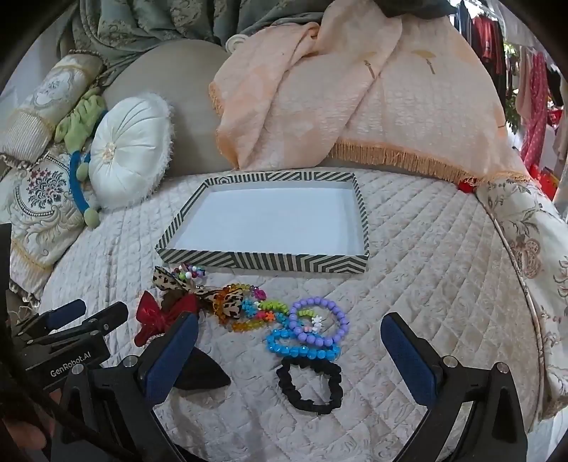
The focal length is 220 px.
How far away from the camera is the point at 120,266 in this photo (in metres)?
0.353

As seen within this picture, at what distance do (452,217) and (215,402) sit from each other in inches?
19.45

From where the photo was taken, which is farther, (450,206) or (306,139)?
(306,139)

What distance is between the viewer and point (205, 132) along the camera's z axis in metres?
0.548

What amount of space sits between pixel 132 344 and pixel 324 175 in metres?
0.451

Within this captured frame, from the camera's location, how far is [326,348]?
212 millimetres

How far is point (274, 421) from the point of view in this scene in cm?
16.8

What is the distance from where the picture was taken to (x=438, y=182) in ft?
1.451

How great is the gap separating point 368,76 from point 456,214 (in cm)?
35.2

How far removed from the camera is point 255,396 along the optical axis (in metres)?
0.187

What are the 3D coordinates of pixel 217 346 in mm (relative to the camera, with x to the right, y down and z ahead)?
(-80, 110, 230)

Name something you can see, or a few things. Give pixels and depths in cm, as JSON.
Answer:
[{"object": "quilted cover", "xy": [408, 270], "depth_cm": 27.5}, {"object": "black scrunchie", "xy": [311, 387], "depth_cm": 18.7}, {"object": "striped tray", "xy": [263, 262], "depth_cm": 29.0}, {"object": "peach fringed throw", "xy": [355, 107], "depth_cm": 38.4}]

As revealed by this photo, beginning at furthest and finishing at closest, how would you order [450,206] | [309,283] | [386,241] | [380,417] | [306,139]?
[306,139]
[450,206]
[386,241]
[309,283]
[380,417]

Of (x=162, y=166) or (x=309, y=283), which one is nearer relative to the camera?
(x=309, y=283)

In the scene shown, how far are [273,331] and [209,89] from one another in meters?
0.611

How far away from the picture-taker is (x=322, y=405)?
16.5 cm

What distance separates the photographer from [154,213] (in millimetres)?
474

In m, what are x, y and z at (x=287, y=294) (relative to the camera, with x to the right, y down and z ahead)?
(0.002, 0.054, 0.274)
